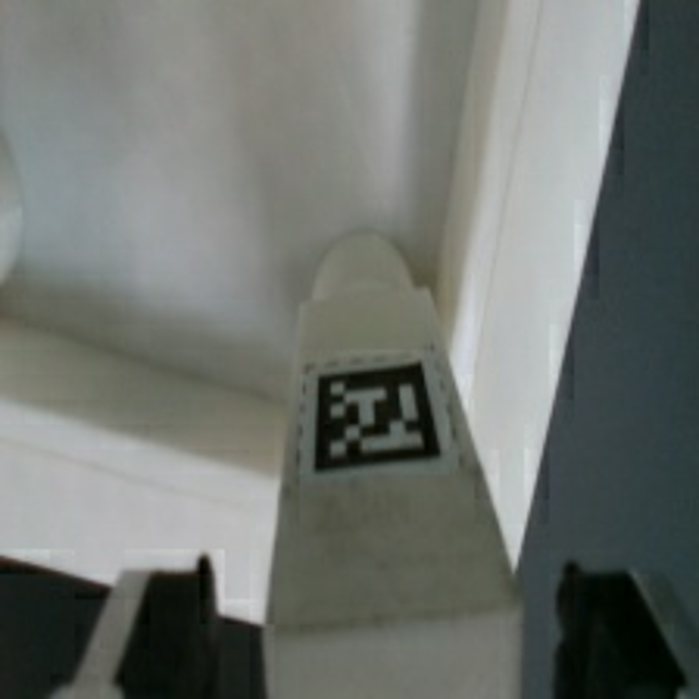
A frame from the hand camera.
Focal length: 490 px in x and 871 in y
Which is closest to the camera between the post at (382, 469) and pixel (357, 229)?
The post at (382, 469).
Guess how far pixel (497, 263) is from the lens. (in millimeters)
120mm.
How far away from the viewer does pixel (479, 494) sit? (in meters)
0.072m.
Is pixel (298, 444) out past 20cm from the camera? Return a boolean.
False
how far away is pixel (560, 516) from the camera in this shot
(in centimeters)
16.8cm.
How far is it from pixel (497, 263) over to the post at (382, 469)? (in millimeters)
57mm.
